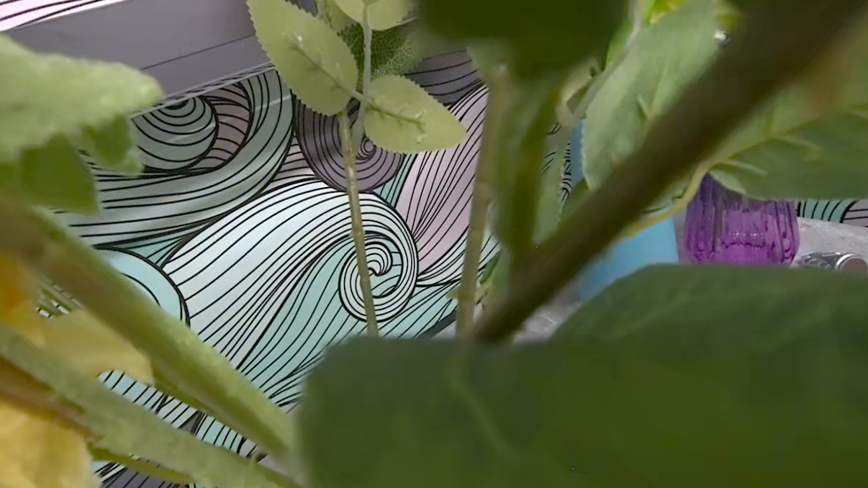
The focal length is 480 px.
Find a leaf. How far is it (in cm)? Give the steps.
Location: (310, 58)
Endpoints: (275, 68), (327, 25)
Apparent size = √((327 − 275)² + (68 − 25)²) = 67 px
Real size ≈ 2.6 cm
Distance = focal length × real size / apparent size = 480 × 2.6 / 67 = 18.6 cm
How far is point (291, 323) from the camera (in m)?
0.528
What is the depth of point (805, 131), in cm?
11.7
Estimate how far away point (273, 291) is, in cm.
51.4
